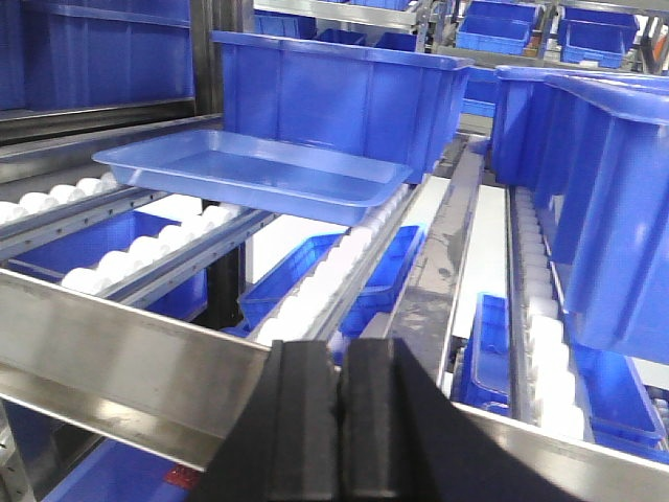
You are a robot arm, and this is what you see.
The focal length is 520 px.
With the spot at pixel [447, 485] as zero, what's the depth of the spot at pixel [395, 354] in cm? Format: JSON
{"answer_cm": 4.1}
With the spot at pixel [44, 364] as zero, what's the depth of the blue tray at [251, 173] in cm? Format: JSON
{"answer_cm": 33.9}
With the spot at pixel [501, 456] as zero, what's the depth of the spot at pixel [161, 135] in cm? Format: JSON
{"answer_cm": 62.6}
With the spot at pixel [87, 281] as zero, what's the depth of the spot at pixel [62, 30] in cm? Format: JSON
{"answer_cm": 40.7}
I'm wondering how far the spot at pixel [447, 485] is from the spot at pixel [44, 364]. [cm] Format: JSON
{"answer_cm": 31.8}
